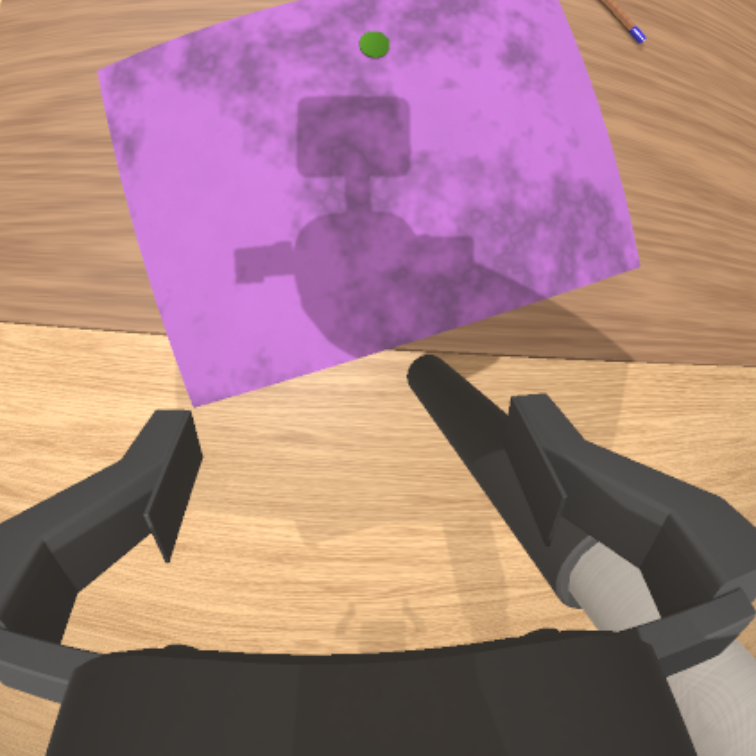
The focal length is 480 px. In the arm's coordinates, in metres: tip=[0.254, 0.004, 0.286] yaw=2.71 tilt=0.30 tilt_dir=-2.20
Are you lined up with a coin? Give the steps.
Coin: at (375, 43)
Spot straight below the gripper: (328, 316)
Error right in the image ~ 0.038 m
Error up in the image ~ 0.176 m
Image right, in the arm's axes = (cos(yaw), sin(yaw)) = (cos(2.71), sin(2.71)) = (-0.908, 0.418)
Image up, in the arm's axes = (-sin(yaw), cos(yaw)) = (-0.418, -0.908)
Move = error right * image right + error up * image up = 0.038 * (-0.908, 0.418) + 0.176 * (-0.418, -0.908) = (-0.108, -0.144) m
Target = tip + move = (0.254, 0.004) + (-0.108, -0.144) = (0.146, -0.140) m
Length of the move = sqrt((-0.108)**2 + (-0.144)**2) = 0.180 m
Lined up (within 0.02 m)? 0.180 >= 0.02, so no
